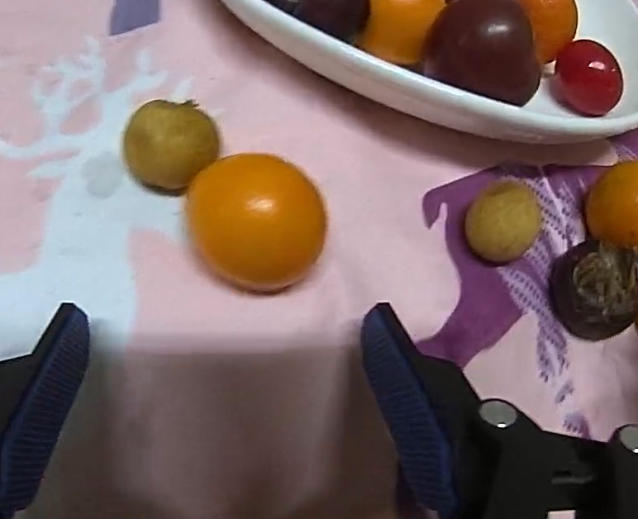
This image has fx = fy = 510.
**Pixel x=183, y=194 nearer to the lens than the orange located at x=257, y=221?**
Nope.

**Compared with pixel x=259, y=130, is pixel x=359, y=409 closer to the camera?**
Yep.

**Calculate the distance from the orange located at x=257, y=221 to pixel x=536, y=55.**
A straight line from the orange located at x=257, y=221 to pixel x=536, y=55 would be 109 mm long.

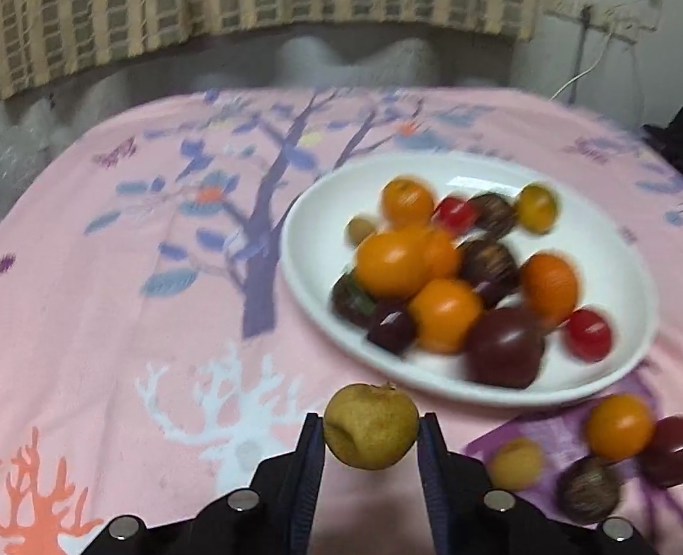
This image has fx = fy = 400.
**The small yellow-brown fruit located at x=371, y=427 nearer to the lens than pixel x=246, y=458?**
Yep.

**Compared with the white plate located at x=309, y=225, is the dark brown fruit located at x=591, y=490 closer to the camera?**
Yep.

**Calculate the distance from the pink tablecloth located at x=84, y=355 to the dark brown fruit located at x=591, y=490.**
A straight line from the pink tablecloth located at x=84, y=355 to the dark brown fruit located at x=591, y=490 would be 296 mm long.

